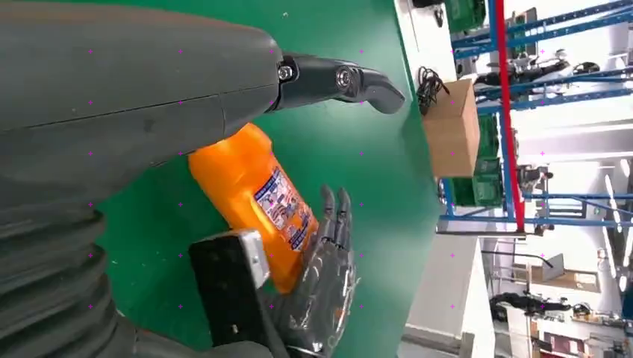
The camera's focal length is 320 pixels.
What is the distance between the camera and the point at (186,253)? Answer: 32.5 cm
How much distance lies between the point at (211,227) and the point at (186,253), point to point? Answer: 3.8 cm
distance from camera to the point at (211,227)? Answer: 35.0 cm
